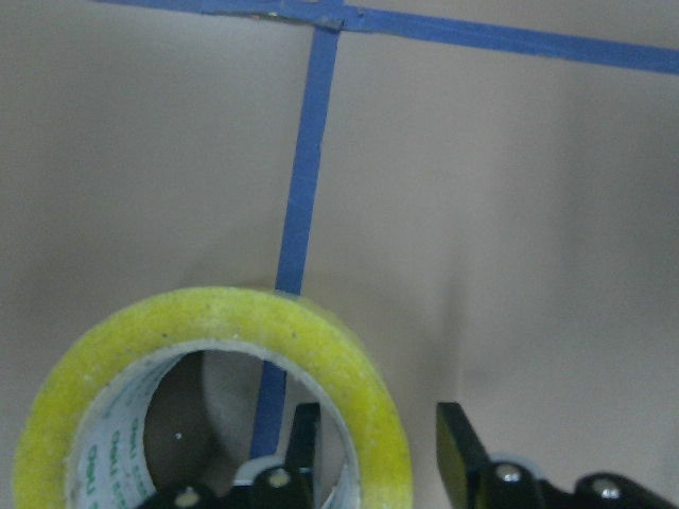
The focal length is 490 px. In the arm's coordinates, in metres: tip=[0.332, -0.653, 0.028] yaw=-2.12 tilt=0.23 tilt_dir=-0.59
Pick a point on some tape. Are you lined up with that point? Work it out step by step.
Tape: at (79, 460)
Spot straight below the gripper: (378, 433)
Offset right in the picture: about -0.086 m
Offset up in the picture: about -0.002 m
Picture right, in the arm's axes = (cos(yaw), sin(yaw)) = (cos(-2.12), sin(-2.12)) = (-0.522, -0.853)
Picture up, in the arm's axes = (-sin(yaw), cos(yaw)) = (0.853, -0.522)
Move = offset right * picture right + offset up * picture up = -0.086 * (-0.522, -0.853) + (-0.002) * (0.853, -0.522) = (0.043, 0.074) m
New position = tip + move = (0.332, -0.653) + (0.043, 0.074) = (0.375, -0.579) m
Length of the move = sqrt(0.043^2 + 0.074^2) = 0.086 m
Lined up (within 0.02 m)? 0.086 >= 0.02, so no
